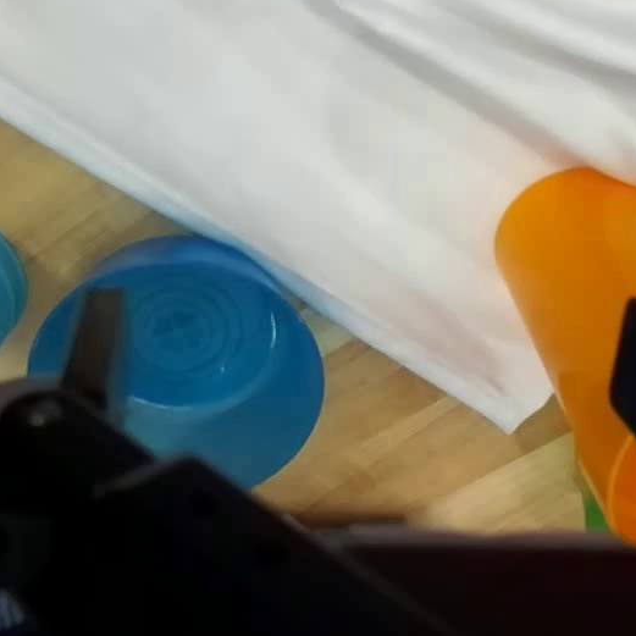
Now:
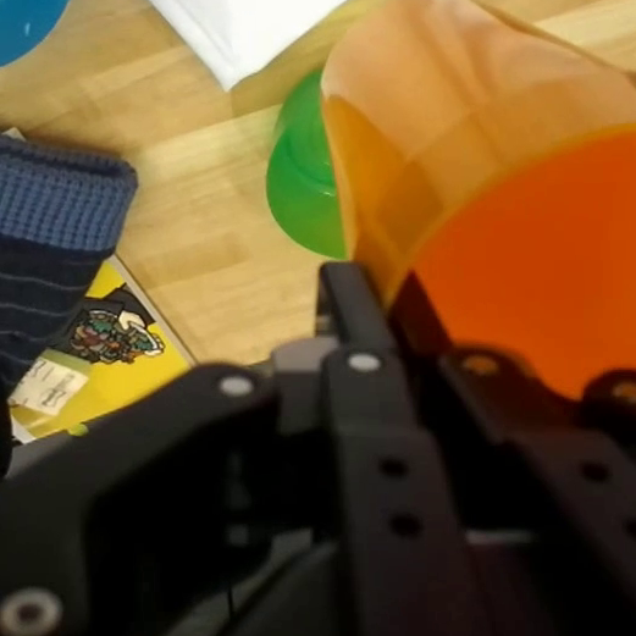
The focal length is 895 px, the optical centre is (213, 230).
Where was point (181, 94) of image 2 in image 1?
[457, 444]
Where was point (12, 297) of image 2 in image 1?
out of view
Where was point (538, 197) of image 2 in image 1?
out of view
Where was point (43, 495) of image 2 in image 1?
on the gripper
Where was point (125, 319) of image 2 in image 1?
out of view
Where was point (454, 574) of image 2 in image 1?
on the gripper
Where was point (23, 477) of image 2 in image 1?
on the gripper
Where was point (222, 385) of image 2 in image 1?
on the gripper
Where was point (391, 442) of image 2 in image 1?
on the gripper
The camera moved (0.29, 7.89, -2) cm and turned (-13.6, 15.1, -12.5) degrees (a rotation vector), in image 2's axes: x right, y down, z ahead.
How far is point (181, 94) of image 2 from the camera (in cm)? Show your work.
In image 1: (457, 444)
Lens distortion: small
With the camera's turn undone = (457, 444) rotated by (13.6, -15.1, 12.5) degrees = (186, 245)
Disparity in y = 245 − 94 = 151 px
Pixels from centre = 245 − 230 = 15 px
Depth = (focal length × move down − pixels from centre × move ahead) / disparity = (895 × 7.89 − 15 × (-2)) / 151 = (7061.55 − (-30)) / 151 = 7091.55 / 151 = 47.0 cm
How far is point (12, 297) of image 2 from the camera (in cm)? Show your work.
In image 1: out of view, so can't triangulate
Depth ≈ 50.2 cm
